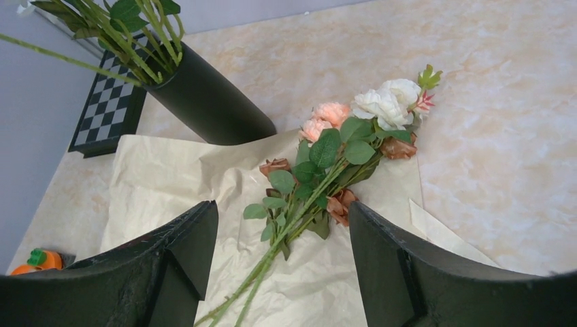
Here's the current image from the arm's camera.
Which direction in the picture, right or left, would the bouquet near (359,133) travel if it were pushed directly toward the gripper?
left
Viewing this photo on a small screen that starts at the top and scrolls down, which of the bouquet or the brown rose near (339,202) comes into view first?
the bouquet
As a diptych made by cutting this image in two, which panel omits the part of the paper near (173,173), left or right?
right
